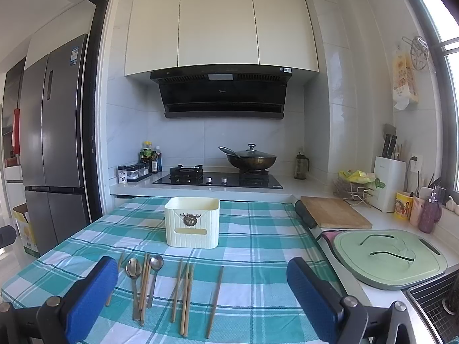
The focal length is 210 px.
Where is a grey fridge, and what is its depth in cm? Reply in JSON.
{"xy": [50, 102], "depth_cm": 102.1}
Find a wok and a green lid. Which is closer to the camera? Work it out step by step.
Wok: at (250, 159), depth ≈ 113.4 cm
Green lid: at (365, 252), depth ≈ 37.5 cm
Comparison: 37.5 < 113.4
Answer: green lid
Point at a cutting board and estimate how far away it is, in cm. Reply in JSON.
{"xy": [330, 212], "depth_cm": 64.8}
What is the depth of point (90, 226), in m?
0.73
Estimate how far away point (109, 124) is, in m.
1.08
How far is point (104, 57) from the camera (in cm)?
88.6
